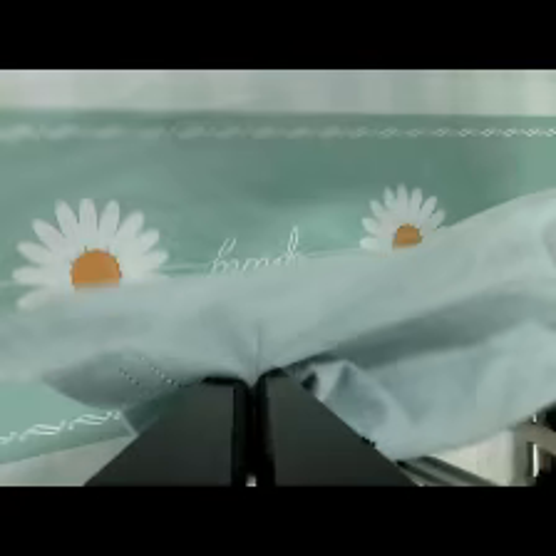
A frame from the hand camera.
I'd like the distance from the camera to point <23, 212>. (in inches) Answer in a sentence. The z-distance from the camera to point <23, 212> is 17.3 in.
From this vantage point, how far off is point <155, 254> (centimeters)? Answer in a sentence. Point <155, 254> lies at roughly 48.3 cm from the camera.
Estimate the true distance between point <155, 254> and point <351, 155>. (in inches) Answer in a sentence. Between point <155, 254> and point <351, 155>, the distance is 8.6 in.
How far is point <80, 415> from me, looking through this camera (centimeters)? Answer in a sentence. The distance between the lens and point <80, 415> is 45.9 cm.
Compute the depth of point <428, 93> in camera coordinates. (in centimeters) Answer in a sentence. Along the camera's viewing axis, point <428, 93> is 61.8 cm out.
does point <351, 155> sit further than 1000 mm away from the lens nope
